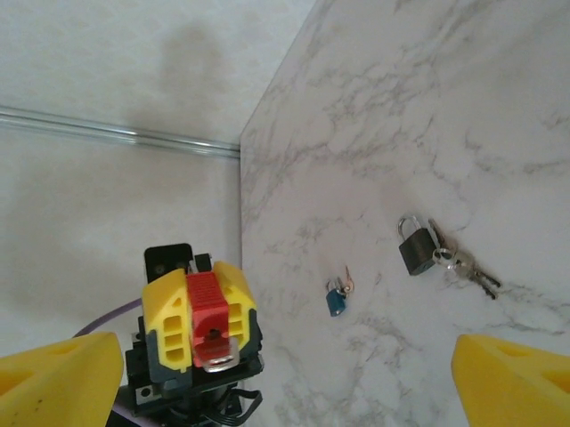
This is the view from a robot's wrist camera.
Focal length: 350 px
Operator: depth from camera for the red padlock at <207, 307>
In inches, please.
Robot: It's about 7.7 inches away.
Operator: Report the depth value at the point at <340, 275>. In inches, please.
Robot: Looks like 16.1 inches.
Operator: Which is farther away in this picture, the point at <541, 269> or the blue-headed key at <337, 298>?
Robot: The blue-headed key at <337, 298> is further.
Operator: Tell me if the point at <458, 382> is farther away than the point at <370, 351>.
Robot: no
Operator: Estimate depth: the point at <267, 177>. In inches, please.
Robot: Close to 26.4 inches.
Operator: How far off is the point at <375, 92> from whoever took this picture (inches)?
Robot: About 14.8 inches.
